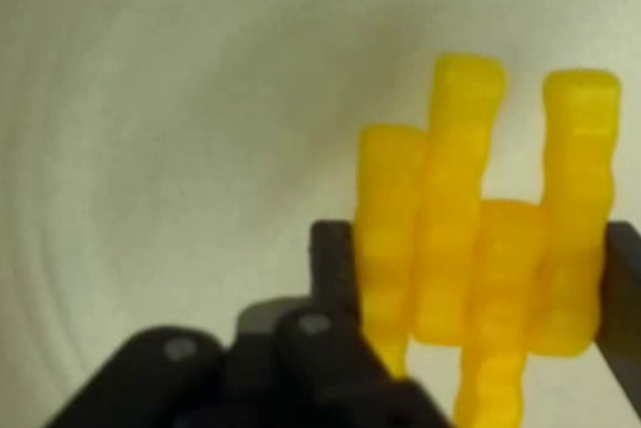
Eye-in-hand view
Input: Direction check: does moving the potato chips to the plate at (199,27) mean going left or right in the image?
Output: left
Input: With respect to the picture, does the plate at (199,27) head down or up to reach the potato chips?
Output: down
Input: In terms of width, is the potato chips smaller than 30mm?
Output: yes
